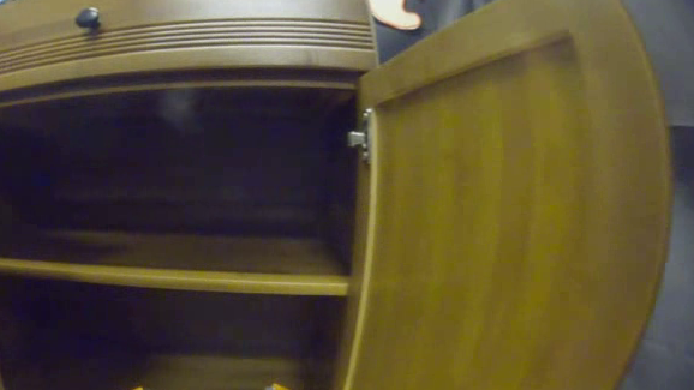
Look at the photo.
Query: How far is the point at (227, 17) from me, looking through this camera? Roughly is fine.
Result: approx. 306 mm
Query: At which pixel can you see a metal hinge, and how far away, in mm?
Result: (357, 139), 328 mm
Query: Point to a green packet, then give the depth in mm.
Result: I don't see the green packet anywhere in the frame.
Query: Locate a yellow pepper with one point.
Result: I don't see the yellow pepper anywhere in the frame.
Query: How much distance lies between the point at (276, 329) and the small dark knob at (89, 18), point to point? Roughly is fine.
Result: approx. 603 mm
